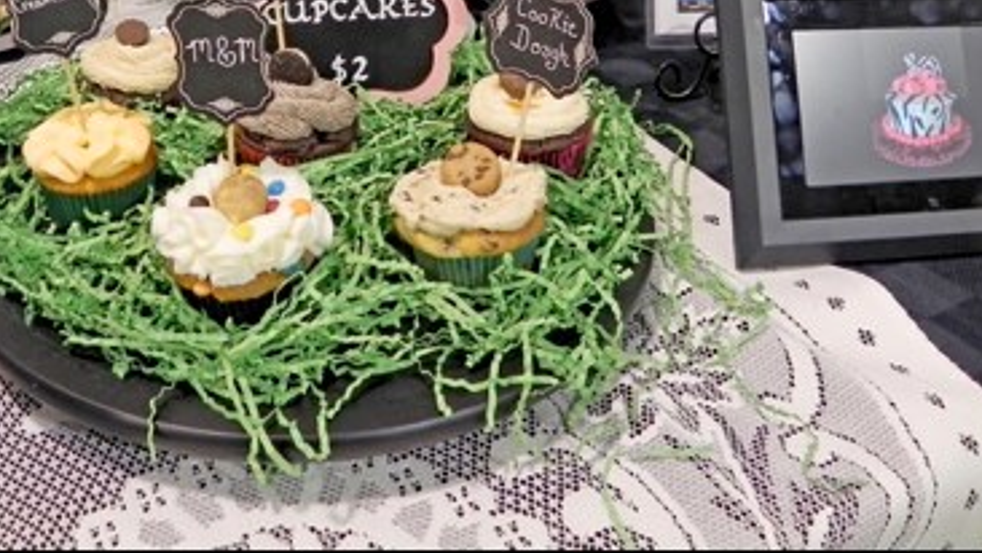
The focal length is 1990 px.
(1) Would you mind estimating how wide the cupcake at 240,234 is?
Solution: About 8.1 cm.
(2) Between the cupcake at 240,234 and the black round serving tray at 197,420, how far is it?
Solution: The distance is about 10.3 cm.
